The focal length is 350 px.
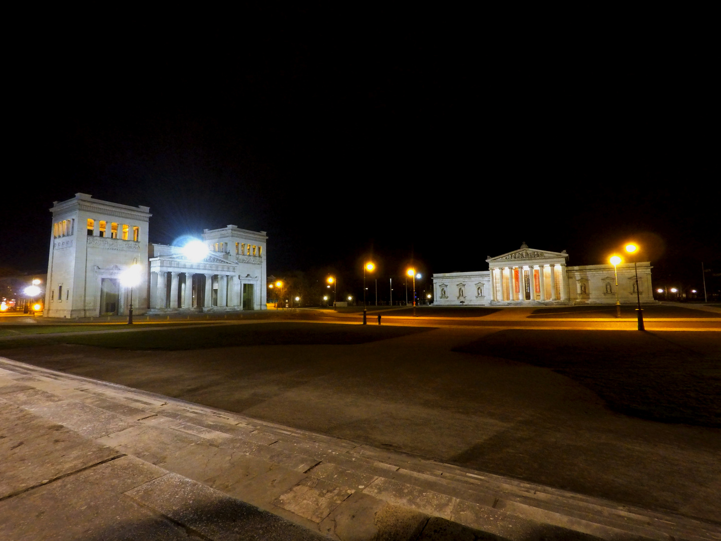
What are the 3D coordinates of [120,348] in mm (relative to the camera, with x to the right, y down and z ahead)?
(-10331, 3427, 15951)

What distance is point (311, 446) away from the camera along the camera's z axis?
469 cm

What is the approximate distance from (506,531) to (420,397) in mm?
4787

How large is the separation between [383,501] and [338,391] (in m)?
4.97

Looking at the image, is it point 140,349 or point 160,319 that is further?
point 160,319

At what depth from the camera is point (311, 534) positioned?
2.81 m

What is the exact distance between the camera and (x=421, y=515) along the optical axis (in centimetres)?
302

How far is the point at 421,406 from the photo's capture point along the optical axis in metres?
6.91

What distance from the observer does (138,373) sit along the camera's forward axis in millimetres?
10580

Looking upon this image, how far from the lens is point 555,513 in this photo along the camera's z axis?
2953 millimetres

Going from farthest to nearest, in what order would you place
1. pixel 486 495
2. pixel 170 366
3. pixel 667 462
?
pixel 170 366 > pixel 667 462 > pixel 486 495

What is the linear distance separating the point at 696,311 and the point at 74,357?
49149 mm

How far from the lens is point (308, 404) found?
7200mm

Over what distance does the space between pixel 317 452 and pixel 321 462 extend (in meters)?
0.32

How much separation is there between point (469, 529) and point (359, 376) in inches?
269

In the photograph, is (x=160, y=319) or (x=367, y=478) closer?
(x=367, y=478)

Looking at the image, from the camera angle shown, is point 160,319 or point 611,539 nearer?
point 611,539

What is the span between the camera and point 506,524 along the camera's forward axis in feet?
9.28

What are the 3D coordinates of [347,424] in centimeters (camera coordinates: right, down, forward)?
(-20, 264, 602)

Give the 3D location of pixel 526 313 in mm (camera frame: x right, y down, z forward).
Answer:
(19924, 5266, 40804)

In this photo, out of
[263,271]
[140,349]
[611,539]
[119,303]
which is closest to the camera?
[611,539]

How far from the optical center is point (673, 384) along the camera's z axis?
764 cm

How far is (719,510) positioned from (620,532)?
1.43 meters
